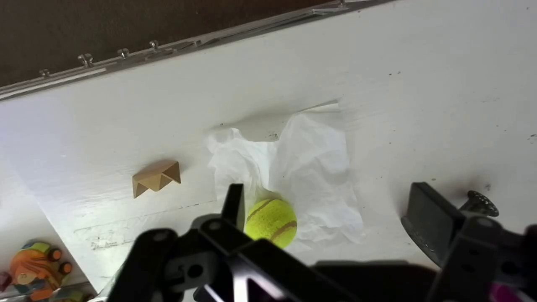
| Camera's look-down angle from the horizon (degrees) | 65 |
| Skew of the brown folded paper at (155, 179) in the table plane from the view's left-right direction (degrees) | 20 |
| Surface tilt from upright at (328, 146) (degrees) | 84 |
